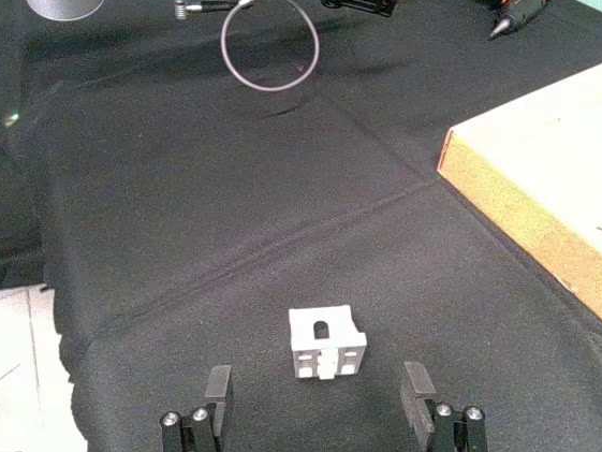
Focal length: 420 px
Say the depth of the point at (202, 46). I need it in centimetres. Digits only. 44
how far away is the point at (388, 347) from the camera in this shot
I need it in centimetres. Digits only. 24
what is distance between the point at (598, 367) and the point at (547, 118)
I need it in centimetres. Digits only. 21
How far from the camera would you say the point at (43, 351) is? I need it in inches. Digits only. 38
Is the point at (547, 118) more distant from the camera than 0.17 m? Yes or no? yes
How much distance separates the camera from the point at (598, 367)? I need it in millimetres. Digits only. 231
